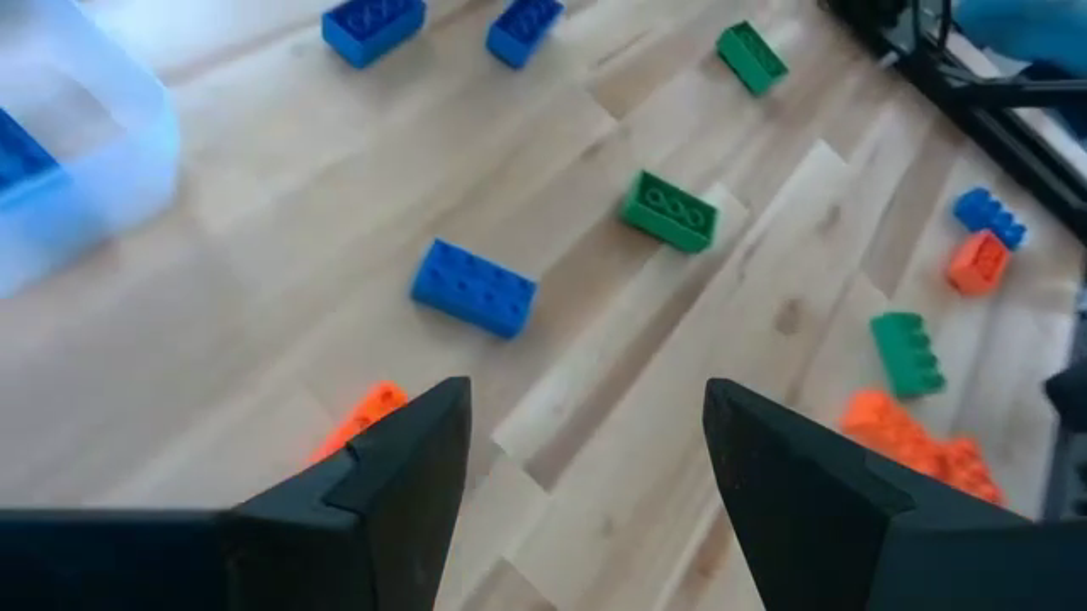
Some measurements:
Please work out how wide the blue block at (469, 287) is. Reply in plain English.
I'd estimate 1.4 inches.
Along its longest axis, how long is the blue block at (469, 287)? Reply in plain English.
Roughly 2.5 inches at its longest.
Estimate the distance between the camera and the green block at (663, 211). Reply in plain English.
Roughly 15.0 inches from the viewpoint.
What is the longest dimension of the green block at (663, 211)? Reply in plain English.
2.7 inches or so.
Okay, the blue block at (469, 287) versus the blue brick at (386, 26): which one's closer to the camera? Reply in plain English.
The nearer one is the blue block.
